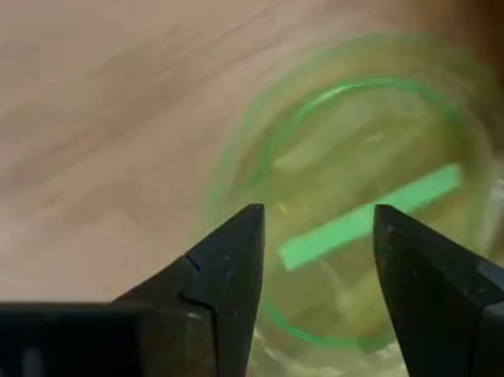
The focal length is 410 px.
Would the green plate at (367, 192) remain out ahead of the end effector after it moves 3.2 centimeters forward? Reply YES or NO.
YES.

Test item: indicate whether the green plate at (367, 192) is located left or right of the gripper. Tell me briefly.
Right, I think.

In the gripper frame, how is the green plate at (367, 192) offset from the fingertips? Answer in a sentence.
It's 2.6 centimeters right, 2.6 centimeters down and 7.4 centimeters forward.

